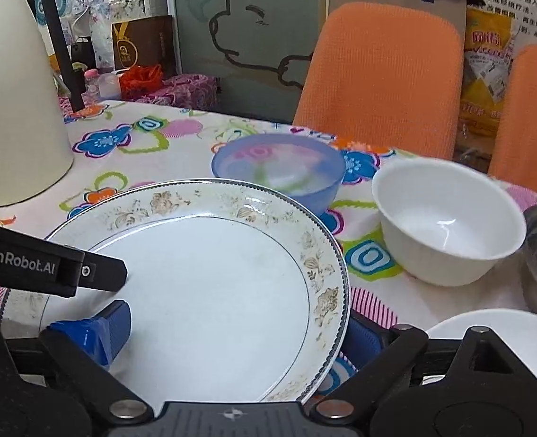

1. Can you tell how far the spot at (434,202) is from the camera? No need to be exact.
28 cm.
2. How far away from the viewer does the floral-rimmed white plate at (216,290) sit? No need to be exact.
16 cm.
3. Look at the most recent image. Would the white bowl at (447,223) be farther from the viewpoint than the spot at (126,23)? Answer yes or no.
No.
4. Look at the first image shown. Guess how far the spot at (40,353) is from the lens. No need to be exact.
7 cm.
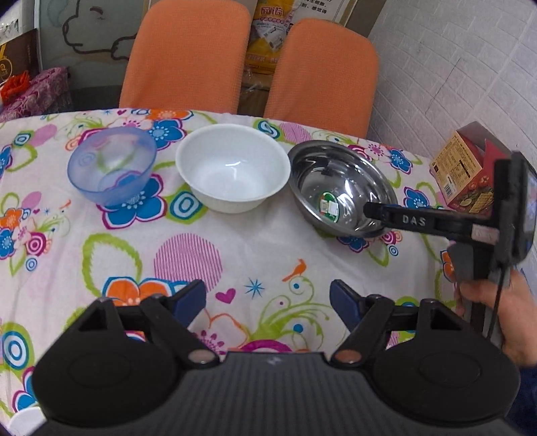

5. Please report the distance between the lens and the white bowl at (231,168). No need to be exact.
31 cm.
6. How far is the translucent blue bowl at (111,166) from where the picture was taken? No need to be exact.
26 cm.
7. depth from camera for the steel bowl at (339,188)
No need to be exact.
32 cm.
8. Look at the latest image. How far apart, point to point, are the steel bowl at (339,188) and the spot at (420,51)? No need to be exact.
89 cm.
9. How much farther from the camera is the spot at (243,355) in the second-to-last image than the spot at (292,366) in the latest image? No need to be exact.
8 cm.
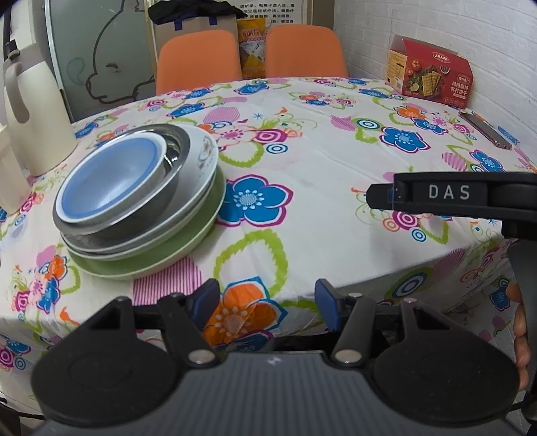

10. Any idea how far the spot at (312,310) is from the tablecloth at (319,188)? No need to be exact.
13 cm.
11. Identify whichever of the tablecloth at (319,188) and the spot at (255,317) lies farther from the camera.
The tablecloth at (319,188).
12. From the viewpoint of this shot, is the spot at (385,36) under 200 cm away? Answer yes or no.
Yes.
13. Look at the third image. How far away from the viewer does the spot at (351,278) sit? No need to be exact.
19 cm.
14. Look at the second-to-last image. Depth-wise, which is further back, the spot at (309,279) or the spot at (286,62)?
The spot at (286,62).
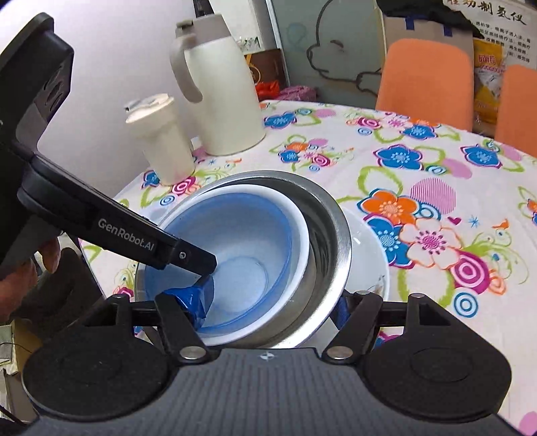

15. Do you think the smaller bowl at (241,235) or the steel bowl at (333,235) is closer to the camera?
The steel bowl.
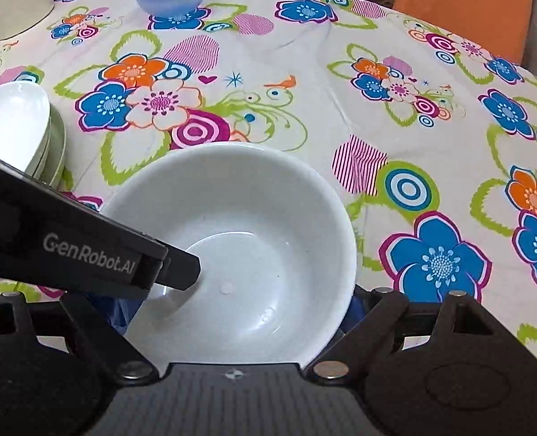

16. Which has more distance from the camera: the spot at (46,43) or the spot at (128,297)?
The spot at (46,43).
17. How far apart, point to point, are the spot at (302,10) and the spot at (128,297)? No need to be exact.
44 cm.
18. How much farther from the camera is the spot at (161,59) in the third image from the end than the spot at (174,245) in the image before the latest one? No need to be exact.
71 cm.
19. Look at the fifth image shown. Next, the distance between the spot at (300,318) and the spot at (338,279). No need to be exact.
3 cm.
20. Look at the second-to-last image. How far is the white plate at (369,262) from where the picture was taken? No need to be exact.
19 cm.
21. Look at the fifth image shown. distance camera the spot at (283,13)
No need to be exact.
39 cm.
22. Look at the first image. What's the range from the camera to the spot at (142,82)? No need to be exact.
134 cm.
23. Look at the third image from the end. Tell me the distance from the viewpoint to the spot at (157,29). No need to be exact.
92 cm.
